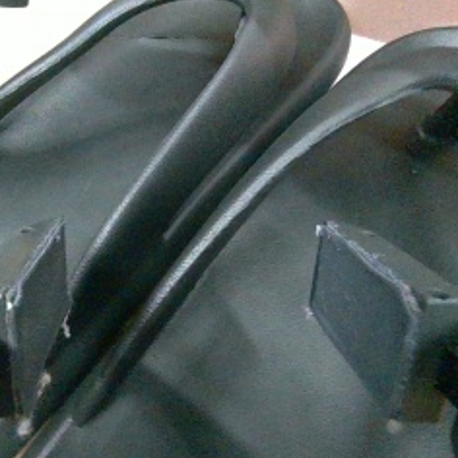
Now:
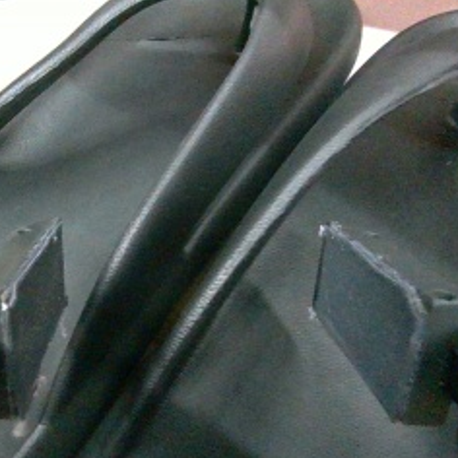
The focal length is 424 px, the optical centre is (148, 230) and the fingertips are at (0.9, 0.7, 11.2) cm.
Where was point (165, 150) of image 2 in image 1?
[156, 145]
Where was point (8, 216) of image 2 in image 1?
[7, 197]
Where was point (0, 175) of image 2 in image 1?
[2, 159]
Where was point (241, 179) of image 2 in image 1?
[222, 175]
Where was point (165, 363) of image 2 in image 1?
[135, 333]
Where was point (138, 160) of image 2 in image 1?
[130, 152]
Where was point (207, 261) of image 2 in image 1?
[181, 248]
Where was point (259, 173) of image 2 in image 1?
[237, 170]
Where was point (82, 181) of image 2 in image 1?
[77, 169]
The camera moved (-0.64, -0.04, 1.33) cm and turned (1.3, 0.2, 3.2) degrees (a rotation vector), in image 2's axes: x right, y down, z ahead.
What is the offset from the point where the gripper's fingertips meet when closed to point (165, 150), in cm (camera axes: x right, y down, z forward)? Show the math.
In image 1: (156, 145)
Lens distortion: small
With the camera's turn undone = (156, 145) rotated by (-1.3, -0.2, -3.2) degrees = (150, 155)
Shift in x = 150 - 165 = -15 px
Pixels from centre = 150 - 148 = 2 px
Depth = (focal length * move right - pixels from centre * move ahead) / shift = (424 * (-0.64) - 2 * 1.33) / (-15) = (-271.36 - 2.66) / (-15) = -274.02 / (-15) = 18.3 cm
Right of the camera = (x - centre x) * depth / focal length = (165 - 148) * 18.3 / 424 = 0.7 cm
Down from the camera = (y - centre y) * depth / focal length = (150 - 230) * 18.3 / 424 = -3.5 cm
Offset = (right, down, depth) - fingertips = (0.7, -3.5, 18.3) - (0.9, 0.7, 11.2) = (-0.2, -4.2, 7.1) cm
Between the fingers? no
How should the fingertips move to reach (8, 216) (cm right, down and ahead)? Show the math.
In image 1: (7, 197)
Lens distortion: small
With the camera's turn undone = (7, 197) rotated by (-1.3, -0.2, -3.2) degrees = (4, 215)
Shift in x = 4 - 8 = -4 px, too small to triangulate
Estimated depth ~ 17.5 cm
Right of the camera = (x - centre x) * depth / focal length = (8 - 148) * 17.5 / 424 = -5.8 cm
Down from the camera = (y - centre y) * depth / focal length = (216 - 230) * 17.5 / 424 = -0.6 cm
Offset = (right, down, depth) - fingertips = (-5.8, -0.6, 17.5) - (0.9, 0.7, 11.2) = (-6.7, -1.3, 6.3) cm
Between the fingers? no
